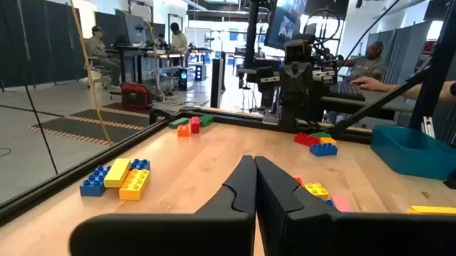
pre-approach end effector alignment for the yellow block seen at (x=115, y=178) (m): 0.19 left and 0.14 down
the yellow block seen at (x=115, y=178) forward offset from the fingertips along the tool axis (m): 0.22
